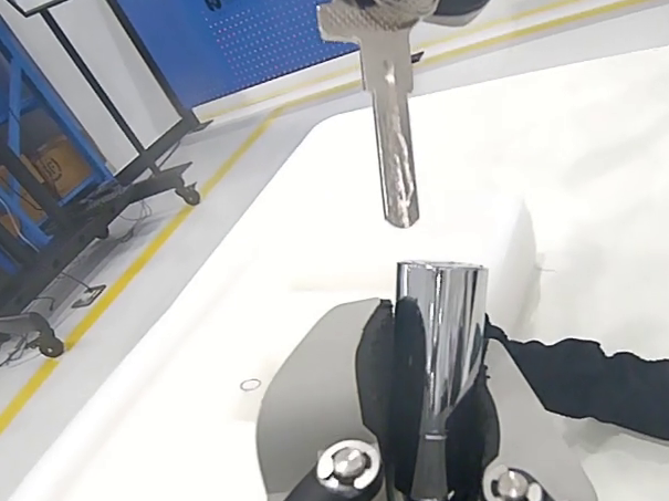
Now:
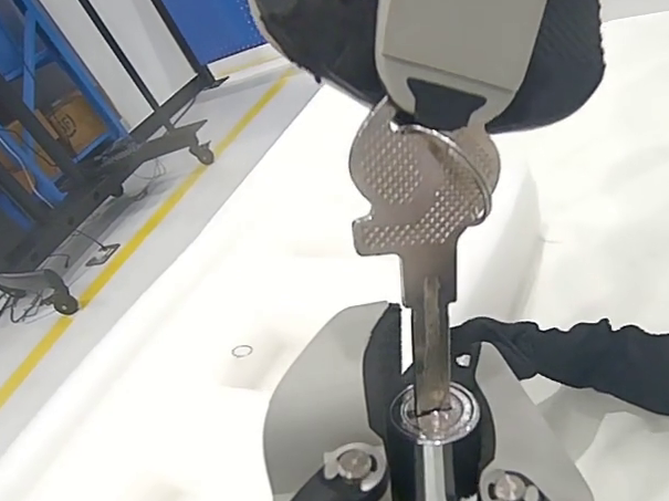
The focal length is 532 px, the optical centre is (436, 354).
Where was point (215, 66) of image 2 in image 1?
[199, 110]
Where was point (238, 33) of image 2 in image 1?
[222, 78]
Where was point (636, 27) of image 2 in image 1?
[610, 66]
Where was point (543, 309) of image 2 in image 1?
[541, 332]
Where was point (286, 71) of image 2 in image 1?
[271, 114]
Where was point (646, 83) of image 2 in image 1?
[627, 118]
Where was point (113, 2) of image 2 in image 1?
[98, 50]
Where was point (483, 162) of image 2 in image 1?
moved
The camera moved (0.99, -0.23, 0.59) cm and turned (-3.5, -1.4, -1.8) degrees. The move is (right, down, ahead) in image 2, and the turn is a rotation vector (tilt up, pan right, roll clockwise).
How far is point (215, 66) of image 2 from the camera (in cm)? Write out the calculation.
In image 1: (199, 110)
Lens distortion: too large to triangulate
Depth by eye ≈ 328.5 cm
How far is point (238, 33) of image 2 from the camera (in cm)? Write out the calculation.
In image 1: (222, 78)
Lens distortion: too large to triangulate
Depth by eye ≈ 307.0 cm
